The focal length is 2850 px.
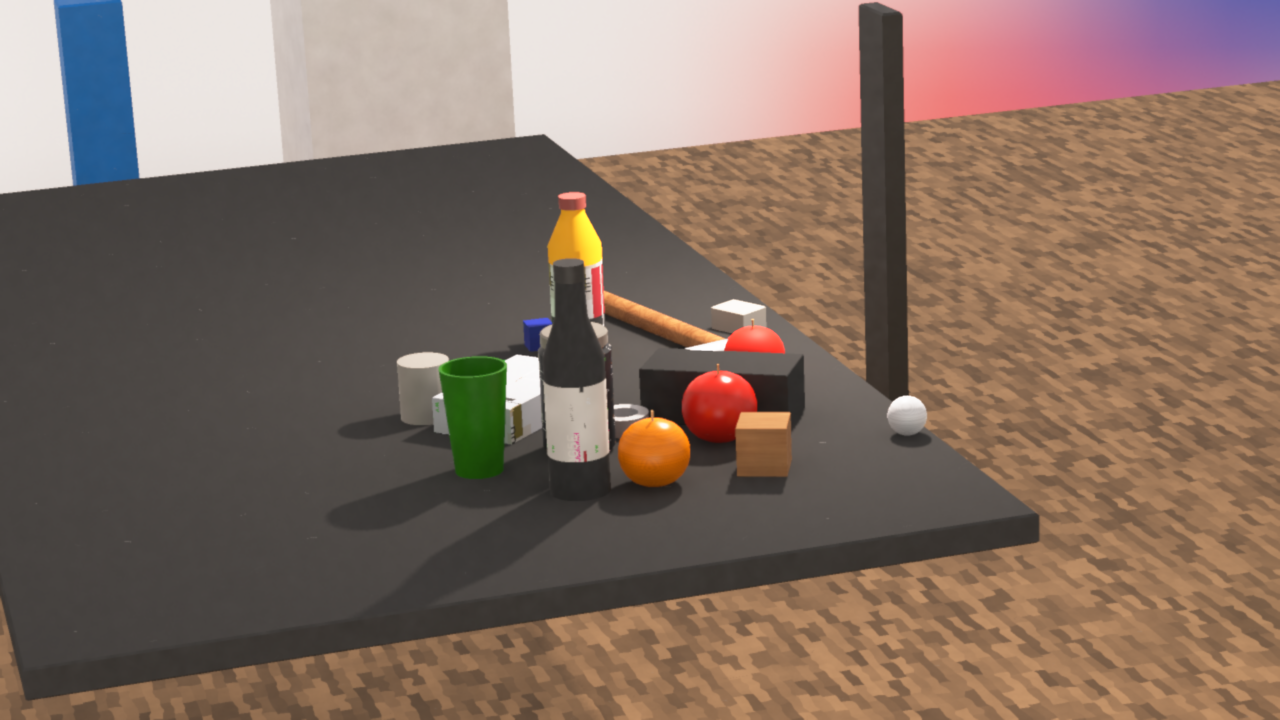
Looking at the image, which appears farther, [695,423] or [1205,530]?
[1205,530]

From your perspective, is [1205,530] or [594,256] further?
[1205,530]

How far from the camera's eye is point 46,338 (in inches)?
132.33

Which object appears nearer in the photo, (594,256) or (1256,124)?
(594,256)

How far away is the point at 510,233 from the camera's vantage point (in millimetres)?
3733

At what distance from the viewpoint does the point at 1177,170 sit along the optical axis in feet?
23.838

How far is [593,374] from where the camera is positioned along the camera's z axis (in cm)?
271.9

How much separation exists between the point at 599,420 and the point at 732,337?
0.362 m

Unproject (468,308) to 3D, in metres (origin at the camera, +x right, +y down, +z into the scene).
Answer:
(-0.205, -0.062, 3.405)

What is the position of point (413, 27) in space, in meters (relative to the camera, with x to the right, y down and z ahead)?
(-0.468, -0.687, 5.879)

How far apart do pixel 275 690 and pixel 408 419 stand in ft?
4.869

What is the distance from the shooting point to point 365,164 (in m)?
4.147

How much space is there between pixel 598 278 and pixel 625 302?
0.147m

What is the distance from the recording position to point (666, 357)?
2983mm

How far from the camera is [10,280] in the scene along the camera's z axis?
3.618 metres

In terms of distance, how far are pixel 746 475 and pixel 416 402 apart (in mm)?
394

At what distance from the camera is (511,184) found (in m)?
3.991
